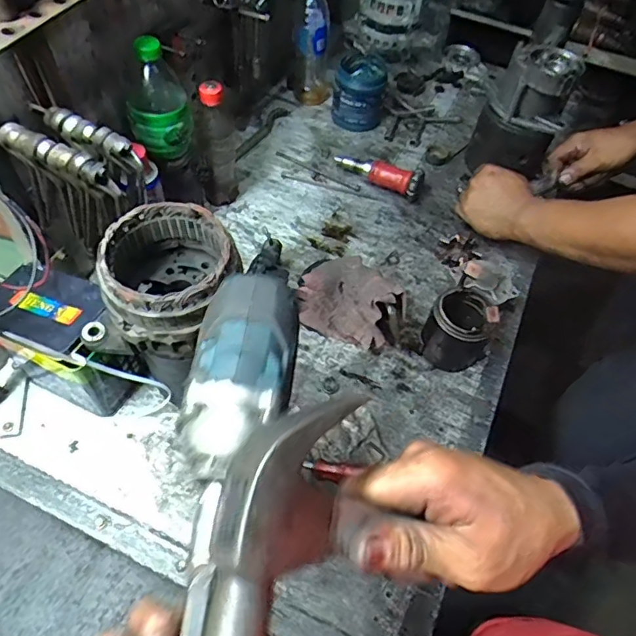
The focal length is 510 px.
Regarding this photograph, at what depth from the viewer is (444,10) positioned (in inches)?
41.45

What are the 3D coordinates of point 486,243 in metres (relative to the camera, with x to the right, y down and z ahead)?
(0.270, -0.119, 0.820)

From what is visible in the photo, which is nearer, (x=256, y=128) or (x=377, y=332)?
(x=377, y=332)

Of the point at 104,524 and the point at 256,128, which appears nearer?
the point at 104,524

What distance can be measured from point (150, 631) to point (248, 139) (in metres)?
0.847

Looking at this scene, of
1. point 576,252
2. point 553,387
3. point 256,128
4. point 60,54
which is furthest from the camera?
point 553,387

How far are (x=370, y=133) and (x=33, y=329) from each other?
69.3 centimetres

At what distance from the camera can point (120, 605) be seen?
1.756 feet

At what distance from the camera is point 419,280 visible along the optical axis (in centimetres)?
77.8

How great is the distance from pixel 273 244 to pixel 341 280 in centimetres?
10.8

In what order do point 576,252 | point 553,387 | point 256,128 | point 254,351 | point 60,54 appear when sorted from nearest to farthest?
point 254,351 → point 60,54 → point 576,252 → point 256,128 → point 553,387

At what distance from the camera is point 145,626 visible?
23.9 cm

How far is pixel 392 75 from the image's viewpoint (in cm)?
112.7

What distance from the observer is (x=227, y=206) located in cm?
83.8

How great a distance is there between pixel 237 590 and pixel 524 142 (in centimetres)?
85.9

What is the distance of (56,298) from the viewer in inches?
21.86

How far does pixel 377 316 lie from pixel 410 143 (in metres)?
0.472

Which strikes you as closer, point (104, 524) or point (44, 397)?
point (104, 524)

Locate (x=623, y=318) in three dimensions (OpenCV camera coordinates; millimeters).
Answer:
(674, 2, 1133)

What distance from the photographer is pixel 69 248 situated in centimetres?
65.3

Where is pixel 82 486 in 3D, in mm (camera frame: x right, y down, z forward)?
(-264, 189, 575)

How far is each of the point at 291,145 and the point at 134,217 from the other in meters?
0.513

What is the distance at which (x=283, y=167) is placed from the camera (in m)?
0.899
